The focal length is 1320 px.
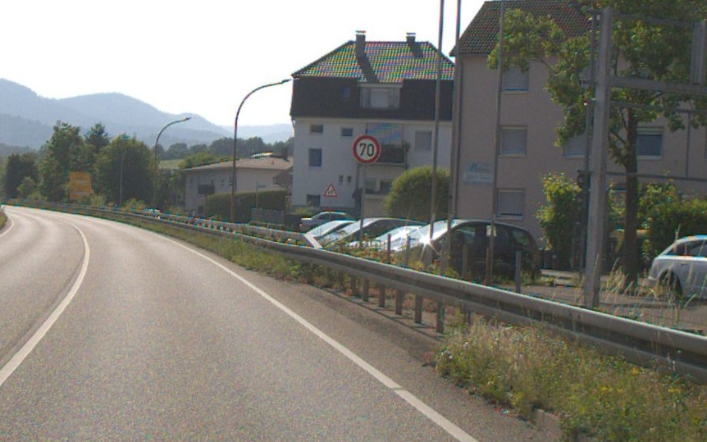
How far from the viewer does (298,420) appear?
9.73 meters

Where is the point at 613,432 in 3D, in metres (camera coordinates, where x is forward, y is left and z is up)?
(8.29, -1.56, -1.22)

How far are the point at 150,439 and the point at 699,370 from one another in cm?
354

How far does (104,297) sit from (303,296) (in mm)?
3415

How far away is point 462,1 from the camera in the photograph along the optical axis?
27.4 metres

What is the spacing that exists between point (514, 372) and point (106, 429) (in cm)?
351

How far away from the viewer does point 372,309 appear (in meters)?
20.3

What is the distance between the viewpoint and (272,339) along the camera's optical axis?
49.8ft

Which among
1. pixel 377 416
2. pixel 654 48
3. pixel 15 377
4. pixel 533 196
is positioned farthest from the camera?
pixel 533 196

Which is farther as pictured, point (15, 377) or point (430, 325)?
point (430, 325)

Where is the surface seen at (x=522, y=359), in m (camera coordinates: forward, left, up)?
(11.17, -1.39, -1.09)

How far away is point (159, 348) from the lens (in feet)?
46.6

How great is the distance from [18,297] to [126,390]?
36.3 ft

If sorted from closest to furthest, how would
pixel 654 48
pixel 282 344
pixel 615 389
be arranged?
pixel 615 389 < pixel 282 344 < pixel 654 48

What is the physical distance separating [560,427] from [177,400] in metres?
2.97

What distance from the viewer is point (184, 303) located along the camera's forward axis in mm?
20822

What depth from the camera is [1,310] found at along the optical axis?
732 inches

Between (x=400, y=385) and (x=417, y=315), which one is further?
(x=417, y=315)

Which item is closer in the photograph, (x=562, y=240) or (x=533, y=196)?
(x=562, y=240)

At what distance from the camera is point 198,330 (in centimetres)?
1640

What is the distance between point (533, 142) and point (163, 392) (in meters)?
48.7

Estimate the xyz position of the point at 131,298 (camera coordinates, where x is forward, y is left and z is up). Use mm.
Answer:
(21551, 3645, -1206)

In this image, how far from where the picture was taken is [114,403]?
33.1 ft
